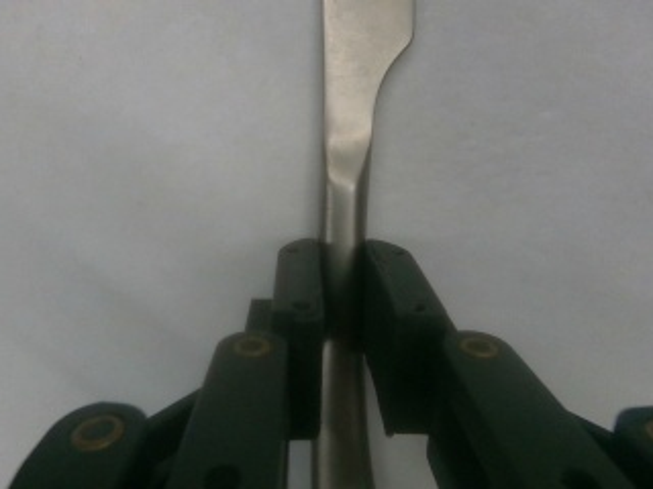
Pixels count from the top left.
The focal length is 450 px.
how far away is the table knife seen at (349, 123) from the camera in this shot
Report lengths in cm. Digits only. 9.4
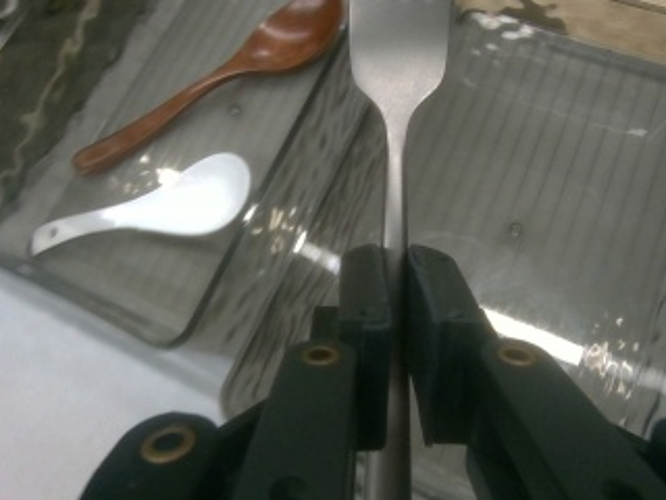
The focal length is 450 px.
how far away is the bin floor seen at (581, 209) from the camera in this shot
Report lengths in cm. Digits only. 22.7
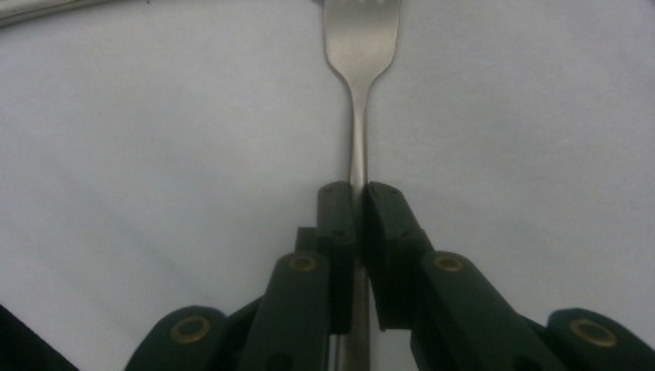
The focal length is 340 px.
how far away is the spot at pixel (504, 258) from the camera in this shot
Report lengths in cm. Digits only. 11.5
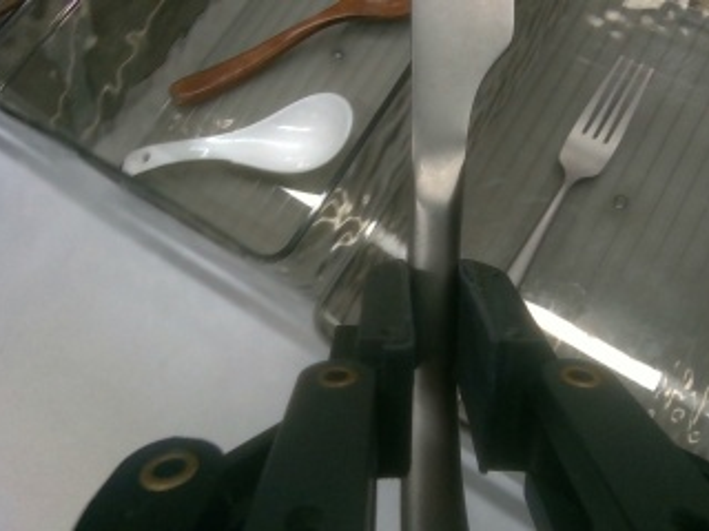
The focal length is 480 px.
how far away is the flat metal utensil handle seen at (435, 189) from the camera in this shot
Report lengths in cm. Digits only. 8.5
